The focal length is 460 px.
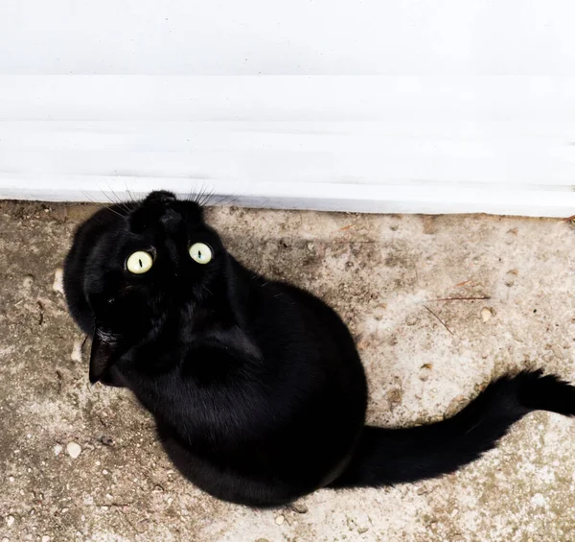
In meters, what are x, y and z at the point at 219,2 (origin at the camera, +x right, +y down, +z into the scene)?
(-0.15, -0.60, 1.01)

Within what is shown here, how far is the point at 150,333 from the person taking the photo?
139 cm

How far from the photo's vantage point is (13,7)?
1043 millimetres

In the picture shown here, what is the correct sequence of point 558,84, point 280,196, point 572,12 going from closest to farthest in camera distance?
point 572,12 → point 558,84 → point 280,196

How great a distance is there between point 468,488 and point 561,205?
4.10 ft

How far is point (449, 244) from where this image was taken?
2029mm

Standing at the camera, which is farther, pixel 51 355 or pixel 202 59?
pixel 51 355

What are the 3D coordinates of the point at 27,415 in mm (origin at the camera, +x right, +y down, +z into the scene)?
(-1156, 643, 2029)

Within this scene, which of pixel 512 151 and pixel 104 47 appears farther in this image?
pixel 512 151

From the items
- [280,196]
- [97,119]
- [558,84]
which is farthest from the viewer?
[280,196]

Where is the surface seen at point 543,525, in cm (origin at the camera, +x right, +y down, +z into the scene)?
(110, 109, 196)

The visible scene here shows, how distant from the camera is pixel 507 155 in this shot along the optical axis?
150cm

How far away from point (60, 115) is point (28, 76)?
0.17 metres

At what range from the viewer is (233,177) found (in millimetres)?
1726

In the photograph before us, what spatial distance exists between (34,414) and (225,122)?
5.18 feet

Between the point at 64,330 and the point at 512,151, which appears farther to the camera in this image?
the point at 64,330

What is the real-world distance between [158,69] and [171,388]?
95cm

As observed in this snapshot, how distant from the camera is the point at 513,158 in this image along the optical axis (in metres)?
1.52

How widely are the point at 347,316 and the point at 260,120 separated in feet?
3.26

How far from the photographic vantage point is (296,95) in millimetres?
1243

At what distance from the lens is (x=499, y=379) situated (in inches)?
69.0

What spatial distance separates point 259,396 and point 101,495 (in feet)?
3.57

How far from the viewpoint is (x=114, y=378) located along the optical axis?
1.77 metres
